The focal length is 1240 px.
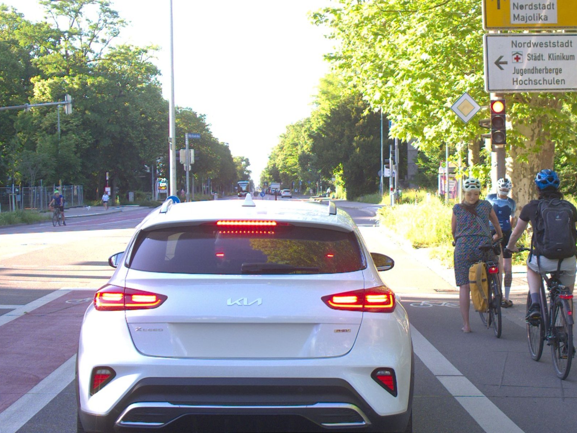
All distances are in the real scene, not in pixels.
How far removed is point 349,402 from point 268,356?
1.53 ft

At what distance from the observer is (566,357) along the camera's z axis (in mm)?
10603

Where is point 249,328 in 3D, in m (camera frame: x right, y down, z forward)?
(-0.19, 0.55, 6.08)

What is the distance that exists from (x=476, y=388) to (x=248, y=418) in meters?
4.30

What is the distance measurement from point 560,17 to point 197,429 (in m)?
17.6

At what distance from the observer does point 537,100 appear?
25.5 m

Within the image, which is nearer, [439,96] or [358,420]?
[358,420]

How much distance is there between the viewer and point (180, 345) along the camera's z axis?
19.8 ft

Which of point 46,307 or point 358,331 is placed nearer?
point 358,331

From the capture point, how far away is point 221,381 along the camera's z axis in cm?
602

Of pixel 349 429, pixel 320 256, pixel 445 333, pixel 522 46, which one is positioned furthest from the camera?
pixel 522 46

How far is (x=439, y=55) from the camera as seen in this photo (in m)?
23.6

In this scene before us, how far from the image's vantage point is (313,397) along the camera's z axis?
20.0ft

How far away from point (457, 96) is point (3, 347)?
1406cm

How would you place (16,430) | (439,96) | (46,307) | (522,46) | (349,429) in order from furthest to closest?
(439,96) > (522,46) > (46,307) > (16,430) > (349,429)

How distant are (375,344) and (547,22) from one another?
16971mm

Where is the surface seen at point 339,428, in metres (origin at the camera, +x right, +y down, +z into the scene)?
(0.25, 1.04, 6.07)

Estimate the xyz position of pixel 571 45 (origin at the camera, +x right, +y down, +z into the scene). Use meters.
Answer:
(5.10, -3.06, 22.21)

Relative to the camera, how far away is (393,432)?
6175 millimetres

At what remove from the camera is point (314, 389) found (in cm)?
609

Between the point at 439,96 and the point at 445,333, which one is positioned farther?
the point at 439,96

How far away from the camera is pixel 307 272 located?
6.19 m

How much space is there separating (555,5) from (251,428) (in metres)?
17.5
